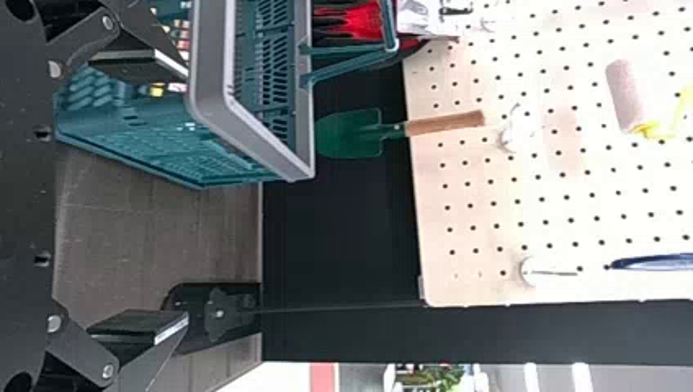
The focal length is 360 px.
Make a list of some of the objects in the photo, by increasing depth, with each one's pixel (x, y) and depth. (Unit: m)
- teal plastic basket: [147, 128]; 0.268 m
- blue handled tool: [641, 262]; 0.317 m
- paint roller: [639, 103]; 0.351 m
- white plastic hook: [536, 271]; 0.429 m
- green garden trowel: [360, 133]; 0.436 m
- white pegboard: [545, 221]; 0.442 m
- white plastic hook: [520, 128]; 0.468 m

